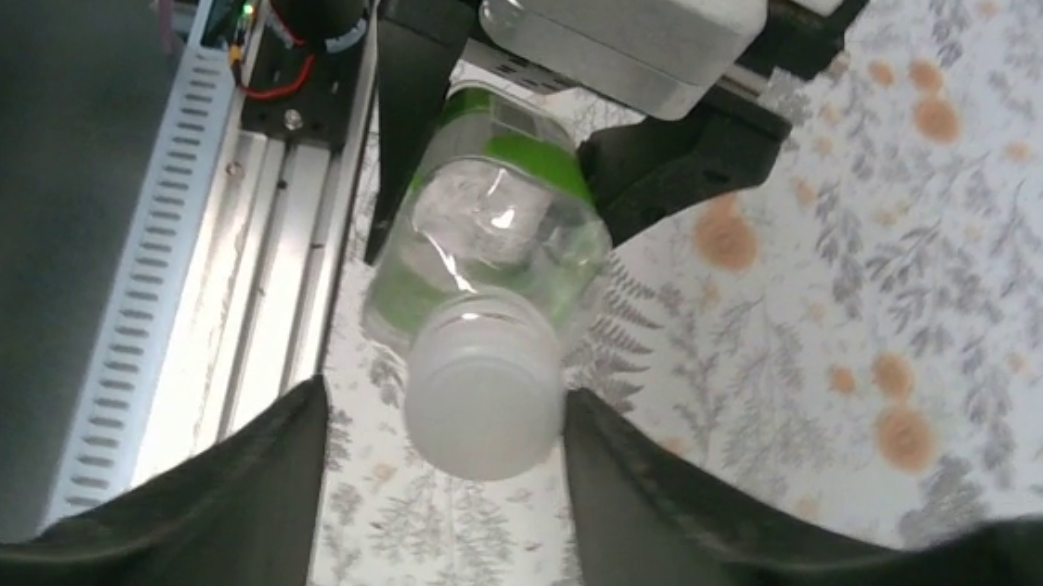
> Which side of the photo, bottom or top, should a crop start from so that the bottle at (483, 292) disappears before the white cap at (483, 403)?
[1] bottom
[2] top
[2] top
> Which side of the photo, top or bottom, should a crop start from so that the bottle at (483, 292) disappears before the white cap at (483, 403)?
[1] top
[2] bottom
[1] top
